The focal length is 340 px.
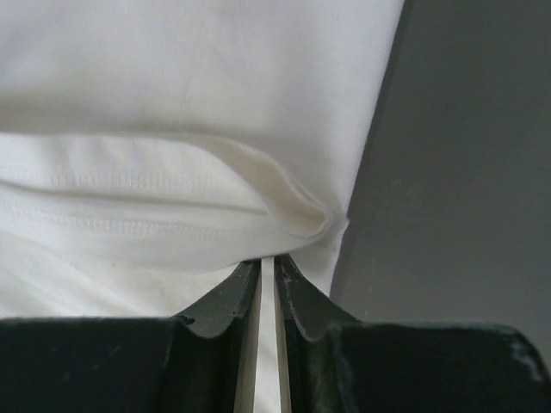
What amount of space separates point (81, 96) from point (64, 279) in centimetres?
9.5

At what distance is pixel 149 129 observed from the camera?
14.1 cm

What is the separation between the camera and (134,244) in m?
0.151

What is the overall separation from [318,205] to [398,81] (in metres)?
0.058

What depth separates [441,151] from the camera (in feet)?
0.454

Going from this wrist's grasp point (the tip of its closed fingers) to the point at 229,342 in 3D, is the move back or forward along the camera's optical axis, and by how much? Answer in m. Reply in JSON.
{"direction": "back", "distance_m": 0.095}

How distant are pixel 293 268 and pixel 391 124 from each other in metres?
0.071

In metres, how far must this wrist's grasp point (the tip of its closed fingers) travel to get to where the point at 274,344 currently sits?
0.055

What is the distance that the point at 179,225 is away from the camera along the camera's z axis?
0.146 meters

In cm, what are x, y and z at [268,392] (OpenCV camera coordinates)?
(-0.4, 10.3, 18.8)

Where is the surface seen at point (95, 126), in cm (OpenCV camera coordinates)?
(-7.7, -3.5, 14.3)

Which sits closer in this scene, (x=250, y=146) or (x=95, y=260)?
(x=250, y=146)

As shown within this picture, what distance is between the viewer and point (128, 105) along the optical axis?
0.138 meters

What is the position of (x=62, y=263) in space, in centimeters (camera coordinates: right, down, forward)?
(-10.9, 2.8, 17.1)

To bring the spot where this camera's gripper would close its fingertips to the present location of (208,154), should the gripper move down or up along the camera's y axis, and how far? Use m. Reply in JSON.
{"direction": "up", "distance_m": 0.043}

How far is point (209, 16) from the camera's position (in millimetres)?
123

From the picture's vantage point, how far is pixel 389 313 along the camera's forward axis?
17.1cm

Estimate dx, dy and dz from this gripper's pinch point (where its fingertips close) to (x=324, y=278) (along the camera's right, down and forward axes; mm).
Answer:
(27, 13, 13)

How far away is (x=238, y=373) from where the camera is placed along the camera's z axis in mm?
69

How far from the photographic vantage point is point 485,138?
135 mm

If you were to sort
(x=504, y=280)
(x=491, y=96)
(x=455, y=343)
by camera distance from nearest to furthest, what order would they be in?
(x=455, y=343) < (x=491, y=96) < (x=504, y=280)

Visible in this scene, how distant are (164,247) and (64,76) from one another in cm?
8.2

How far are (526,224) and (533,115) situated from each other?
1.85 inches

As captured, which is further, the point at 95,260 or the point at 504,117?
the point at 95,260

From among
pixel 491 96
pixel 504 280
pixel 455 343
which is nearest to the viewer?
pixel 455 343

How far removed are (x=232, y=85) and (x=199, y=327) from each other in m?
0.096

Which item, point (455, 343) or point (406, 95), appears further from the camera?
point (406, 95)
